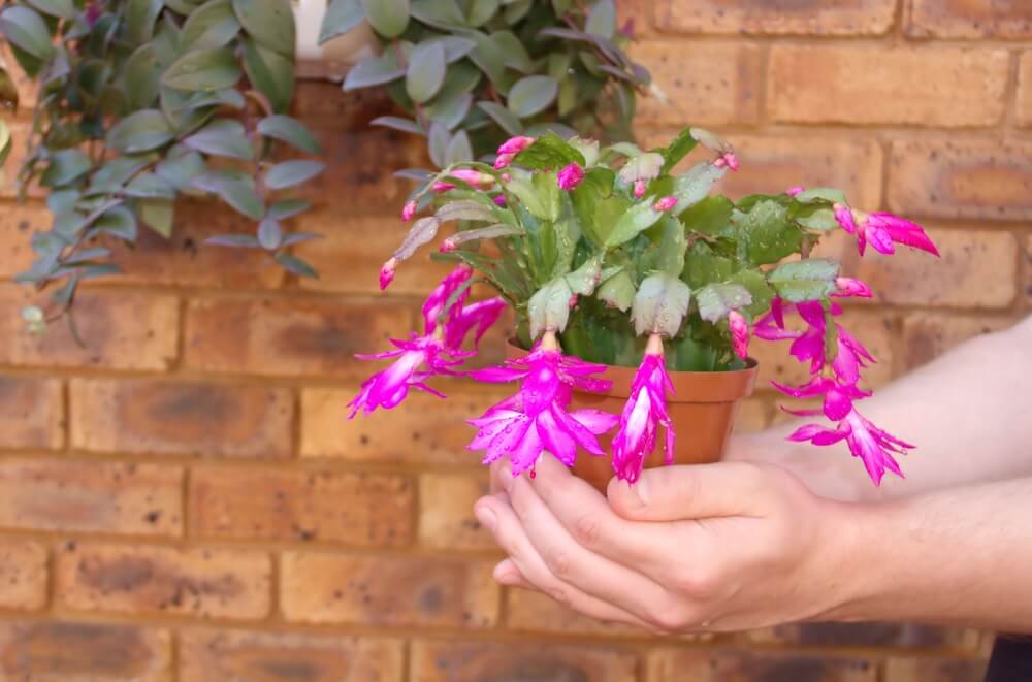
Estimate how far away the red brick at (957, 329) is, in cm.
99.4
